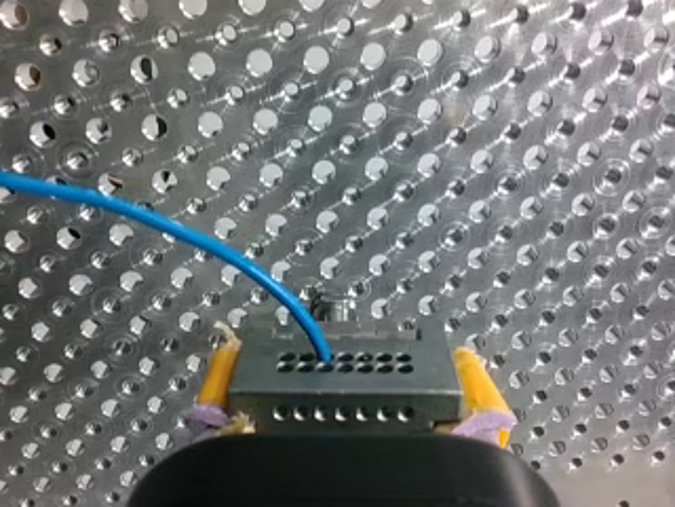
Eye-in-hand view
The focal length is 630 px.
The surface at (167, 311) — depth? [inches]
Roughly 10.4 inches.
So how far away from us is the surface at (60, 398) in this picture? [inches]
Roughly 10.9 inches.
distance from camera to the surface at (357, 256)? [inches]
Roughly 10.1 inches.
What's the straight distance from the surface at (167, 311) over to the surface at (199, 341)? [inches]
Roughly 0.7 inches.
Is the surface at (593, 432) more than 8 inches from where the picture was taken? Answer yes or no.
Yes.
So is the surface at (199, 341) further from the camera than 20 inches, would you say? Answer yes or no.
No.
